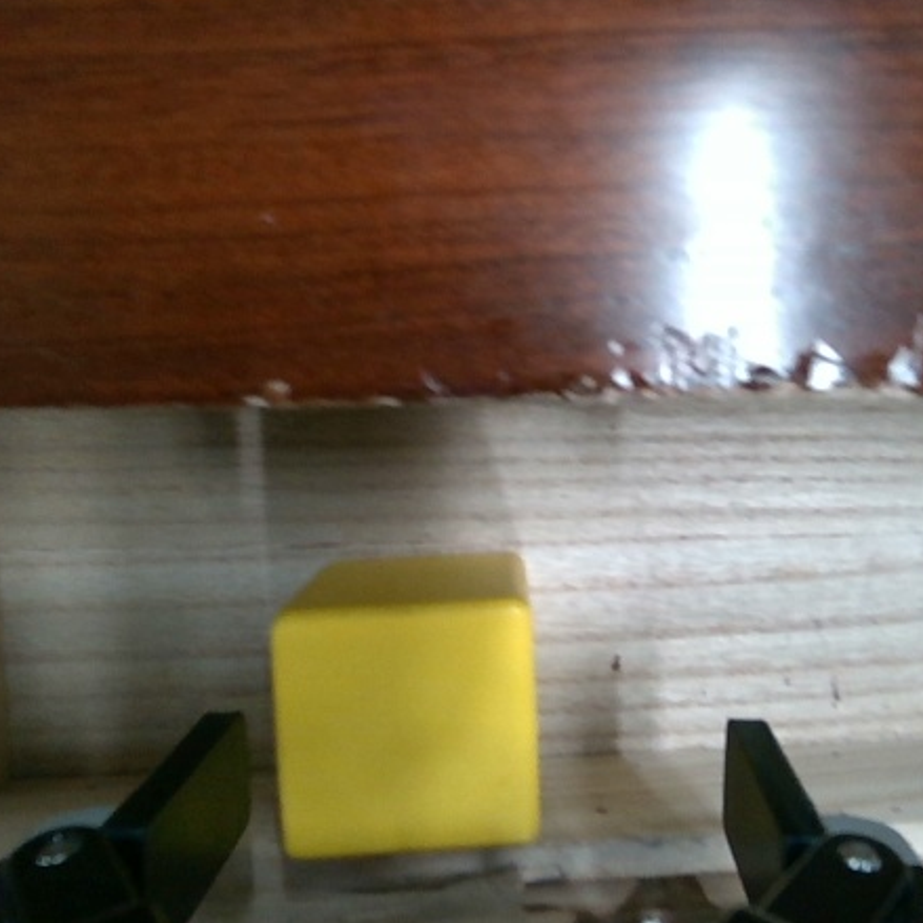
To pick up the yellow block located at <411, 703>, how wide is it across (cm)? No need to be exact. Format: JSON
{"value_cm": 5}
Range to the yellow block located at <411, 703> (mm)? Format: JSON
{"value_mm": 151}
